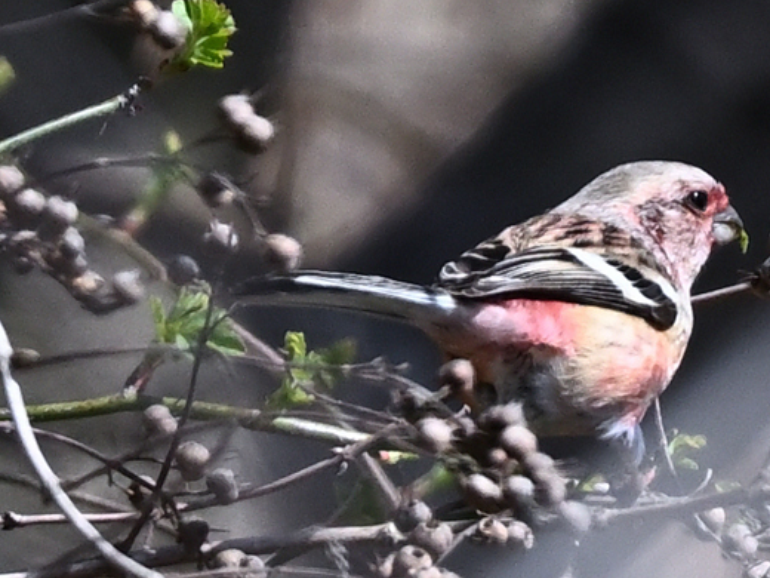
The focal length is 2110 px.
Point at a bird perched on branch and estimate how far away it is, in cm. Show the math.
Position in the image: (561, 298)
Edges: (243, 298), (744, 243)
Apparent size = √((744 - 243)² + (298 - 243)²) = 504 px
Real size ≈ 14.0 cm
Distance = focal length · real size / apparent size = 2110 · 14.0 / 504 = 58.6 cm
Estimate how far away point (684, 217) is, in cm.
64.9
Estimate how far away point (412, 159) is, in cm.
84.4
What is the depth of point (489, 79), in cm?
85.2
